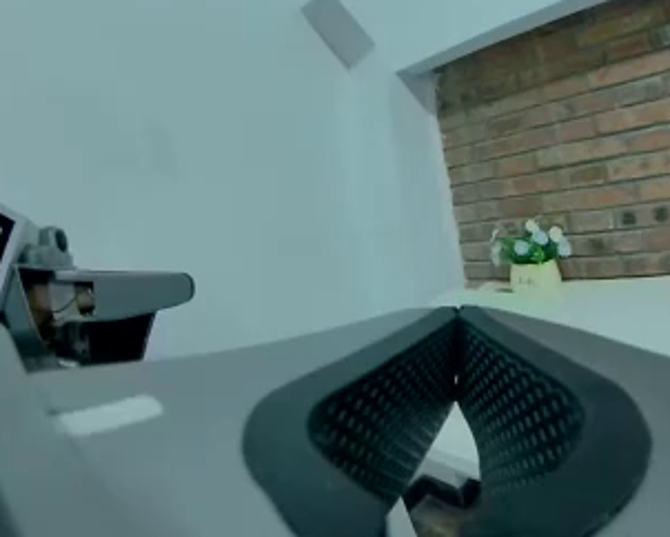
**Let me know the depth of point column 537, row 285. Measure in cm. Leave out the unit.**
71.2

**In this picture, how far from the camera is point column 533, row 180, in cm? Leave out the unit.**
73.6

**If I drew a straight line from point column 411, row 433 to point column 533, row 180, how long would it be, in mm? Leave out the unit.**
830

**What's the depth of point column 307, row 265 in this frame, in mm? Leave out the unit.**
899

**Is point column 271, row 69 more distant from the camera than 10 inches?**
Yes.

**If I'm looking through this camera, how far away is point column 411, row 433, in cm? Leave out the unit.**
10.8

